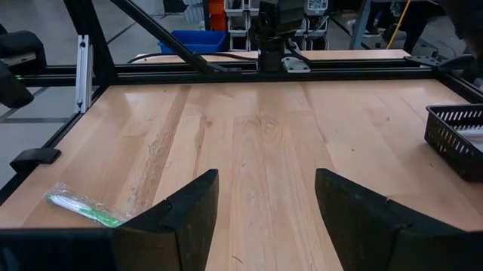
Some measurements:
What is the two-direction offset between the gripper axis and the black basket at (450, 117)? Right 0.294 meters, then down 0.043 meters
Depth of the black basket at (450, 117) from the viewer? 0.354 meters
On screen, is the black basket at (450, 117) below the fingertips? No
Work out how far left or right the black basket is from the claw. Right 0.294 meters
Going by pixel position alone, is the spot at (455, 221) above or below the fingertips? Below
